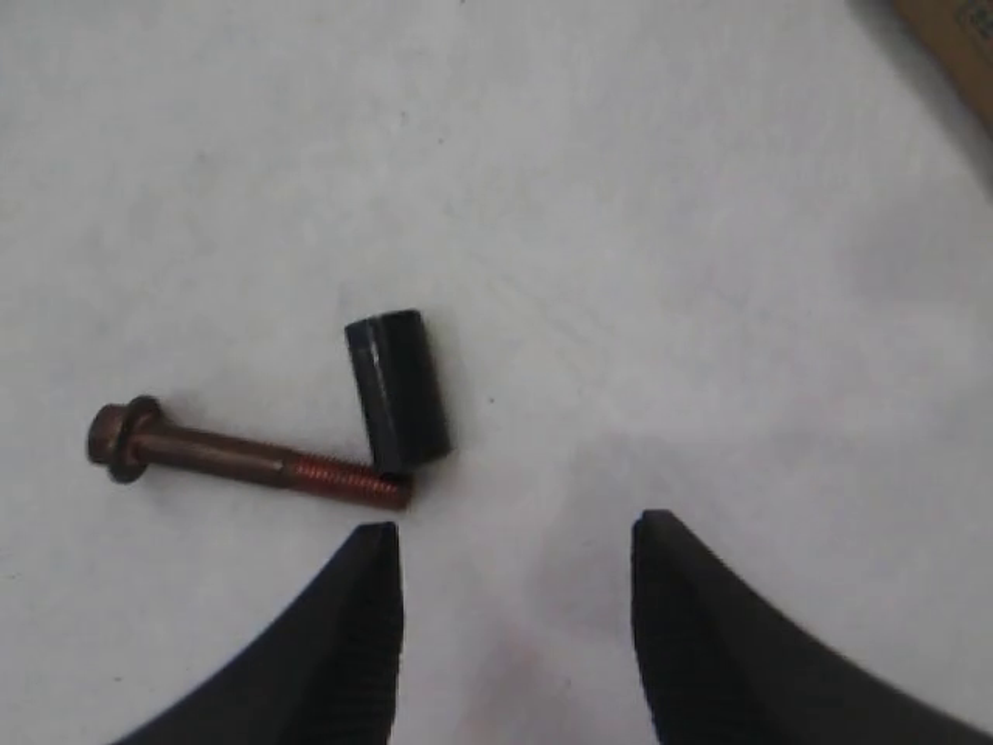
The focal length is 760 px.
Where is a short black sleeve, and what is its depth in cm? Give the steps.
Position in the image: (397, 388)
Edges: (383, 314), (416, 469)
Size in pixels = √((416 − 383)² + (469 − 314)²) = 158 px
Real size ≈ 3.4 cm
Distance from the camera = focal length × real size / size in pixels = 760 × 3.4 / 158 = 16.4 cm
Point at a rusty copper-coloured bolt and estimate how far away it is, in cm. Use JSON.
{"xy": [250, 457], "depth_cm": 17.3}
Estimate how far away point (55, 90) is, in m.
0.189
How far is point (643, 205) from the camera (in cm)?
17.3
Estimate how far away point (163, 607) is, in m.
0.186
